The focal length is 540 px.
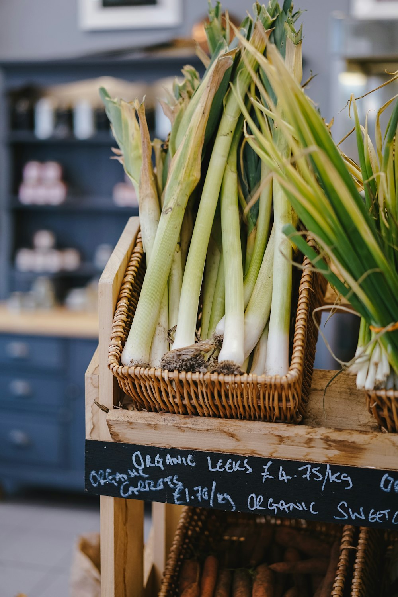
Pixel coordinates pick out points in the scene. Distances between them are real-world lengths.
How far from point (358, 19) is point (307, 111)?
2.07 metres

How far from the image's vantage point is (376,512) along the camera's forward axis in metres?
0.64

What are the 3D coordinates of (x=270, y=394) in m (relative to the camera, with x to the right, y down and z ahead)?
(0.08, 0.11, 0.64)

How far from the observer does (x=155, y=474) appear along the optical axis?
0.71 meters

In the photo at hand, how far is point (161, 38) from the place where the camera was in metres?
3.32

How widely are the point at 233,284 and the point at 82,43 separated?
127 inches

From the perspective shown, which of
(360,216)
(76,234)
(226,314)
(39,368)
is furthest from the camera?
(76,234)

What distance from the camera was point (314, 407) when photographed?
75 centimetres

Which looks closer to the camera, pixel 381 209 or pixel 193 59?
pixel 381 209

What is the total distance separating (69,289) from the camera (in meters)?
3.53

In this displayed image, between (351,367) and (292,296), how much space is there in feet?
0.66

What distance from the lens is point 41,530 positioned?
2.56 metres

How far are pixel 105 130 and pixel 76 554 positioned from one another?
266cm

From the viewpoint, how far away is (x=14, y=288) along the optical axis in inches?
137

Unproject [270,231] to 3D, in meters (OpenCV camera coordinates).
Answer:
(0.11, -0.10, 0.84)

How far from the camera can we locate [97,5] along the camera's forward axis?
3.37 m

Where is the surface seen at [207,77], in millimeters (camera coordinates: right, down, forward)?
(12, -322, 790)

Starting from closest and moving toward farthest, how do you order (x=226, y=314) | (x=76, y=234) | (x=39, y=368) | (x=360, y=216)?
(x=360, y=216) < (x=226, y=314) < (x=39, y=368) < (x=76, y=234)

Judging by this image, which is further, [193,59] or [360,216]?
[193,59]

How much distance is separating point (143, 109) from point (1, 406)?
246 cm

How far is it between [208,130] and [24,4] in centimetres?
333

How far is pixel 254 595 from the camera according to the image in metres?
0.87

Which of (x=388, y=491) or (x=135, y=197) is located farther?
(x=135, y=197)
